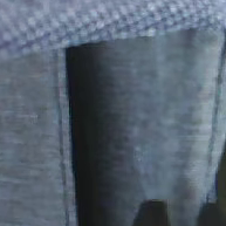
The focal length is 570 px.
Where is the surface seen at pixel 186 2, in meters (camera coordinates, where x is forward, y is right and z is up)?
(0.111, 0.014, 0.022)

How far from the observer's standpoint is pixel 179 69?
0.373 feet

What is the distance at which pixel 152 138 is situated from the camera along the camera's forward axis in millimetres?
118

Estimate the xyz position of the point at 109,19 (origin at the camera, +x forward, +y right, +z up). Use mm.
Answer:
(112, -1, 18)

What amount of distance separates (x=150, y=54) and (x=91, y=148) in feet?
0.090

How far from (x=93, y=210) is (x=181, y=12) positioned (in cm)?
5.0

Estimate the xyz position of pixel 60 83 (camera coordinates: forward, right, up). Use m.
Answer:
(0.127, -0.011, 0.006)

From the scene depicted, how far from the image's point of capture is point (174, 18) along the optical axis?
11.2cm

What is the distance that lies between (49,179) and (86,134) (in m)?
0.013

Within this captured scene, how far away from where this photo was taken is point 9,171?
136 millimetres

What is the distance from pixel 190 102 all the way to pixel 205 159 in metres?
0.012

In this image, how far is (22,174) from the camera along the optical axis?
134 millimetres

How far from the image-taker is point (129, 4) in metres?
0.111

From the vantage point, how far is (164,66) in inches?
4.53

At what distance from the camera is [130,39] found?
0.118 metres

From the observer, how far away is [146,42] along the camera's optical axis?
0.117 meters

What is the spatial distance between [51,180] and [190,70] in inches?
1.62
